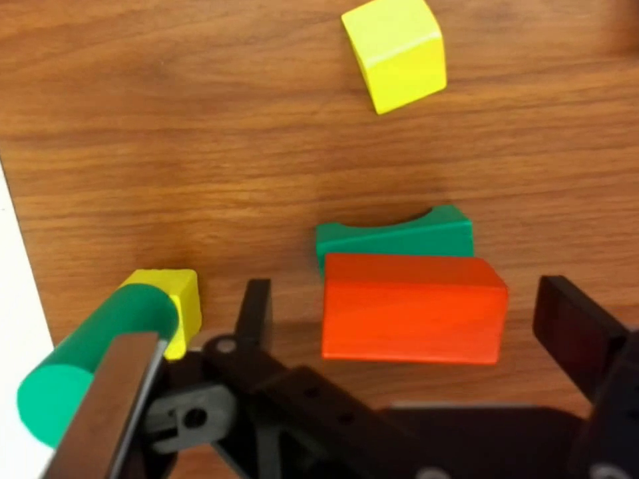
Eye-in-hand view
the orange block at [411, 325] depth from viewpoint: 6.3 in
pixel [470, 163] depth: 7.9 in
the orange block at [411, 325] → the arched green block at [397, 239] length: 1.5 in
